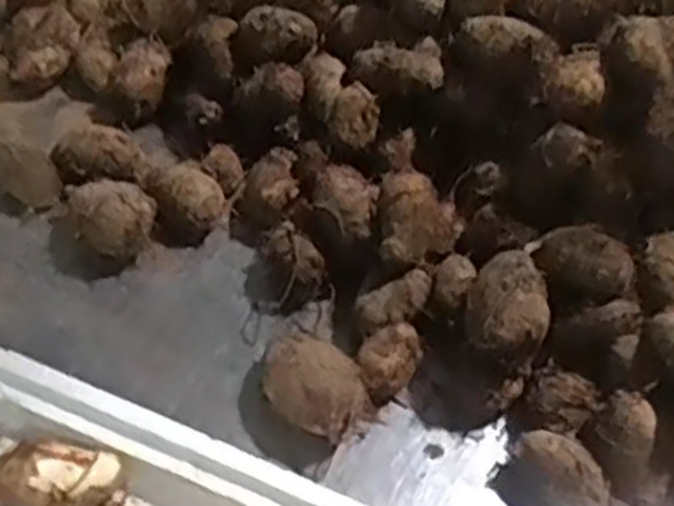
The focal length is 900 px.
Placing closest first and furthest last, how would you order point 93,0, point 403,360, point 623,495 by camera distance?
point 623,495
point 403,360
point 93,0

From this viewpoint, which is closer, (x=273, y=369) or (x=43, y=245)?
(x=273, y=369)

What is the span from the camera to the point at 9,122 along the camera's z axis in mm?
724

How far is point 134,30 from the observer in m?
0.74

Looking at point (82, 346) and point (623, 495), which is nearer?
point (623, 495)

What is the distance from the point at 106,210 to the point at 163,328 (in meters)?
0.09

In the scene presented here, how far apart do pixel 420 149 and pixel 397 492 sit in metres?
0.25

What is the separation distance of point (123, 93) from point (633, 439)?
45.4cm

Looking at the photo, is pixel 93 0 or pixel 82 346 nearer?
pixel 82 346

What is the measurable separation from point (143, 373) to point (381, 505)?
0.569 ft

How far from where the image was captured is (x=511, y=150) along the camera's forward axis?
624 millimetres

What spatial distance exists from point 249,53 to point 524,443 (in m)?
0.35

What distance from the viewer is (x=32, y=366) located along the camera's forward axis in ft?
1.75

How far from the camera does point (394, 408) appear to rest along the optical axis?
0.58m

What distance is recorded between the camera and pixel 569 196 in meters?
0.59

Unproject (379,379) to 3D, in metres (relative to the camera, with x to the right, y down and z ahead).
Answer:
(0.026, 0.078, 0.556)

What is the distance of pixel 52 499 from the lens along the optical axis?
1.585 ft

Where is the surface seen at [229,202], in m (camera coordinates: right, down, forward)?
(-0.080, -0.038, 0.673)

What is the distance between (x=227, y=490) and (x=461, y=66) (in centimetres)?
31.4

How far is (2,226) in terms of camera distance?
0.66m

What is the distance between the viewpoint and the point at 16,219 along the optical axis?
0.67m

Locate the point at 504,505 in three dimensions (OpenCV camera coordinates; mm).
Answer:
(101, 151, 538)

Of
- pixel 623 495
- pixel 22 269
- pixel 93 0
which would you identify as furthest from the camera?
pixel 93 0
